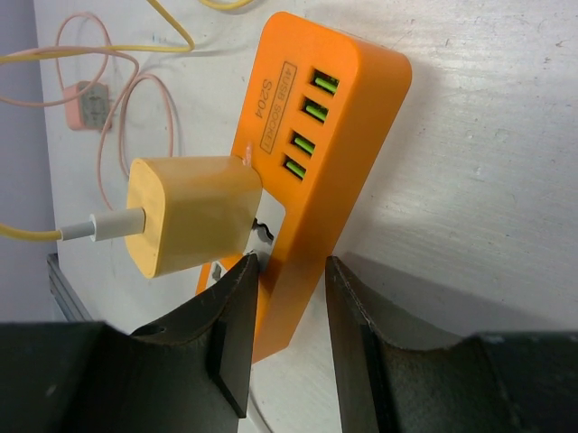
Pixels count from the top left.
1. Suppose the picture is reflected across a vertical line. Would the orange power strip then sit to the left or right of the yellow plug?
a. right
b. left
b
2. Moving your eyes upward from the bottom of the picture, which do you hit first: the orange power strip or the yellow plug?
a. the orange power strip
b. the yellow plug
b
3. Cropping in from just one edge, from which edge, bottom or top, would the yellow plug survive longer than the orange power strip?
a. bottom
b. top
b
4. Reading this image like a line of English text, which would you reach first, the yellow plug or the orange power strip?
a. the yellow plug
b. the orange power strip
a
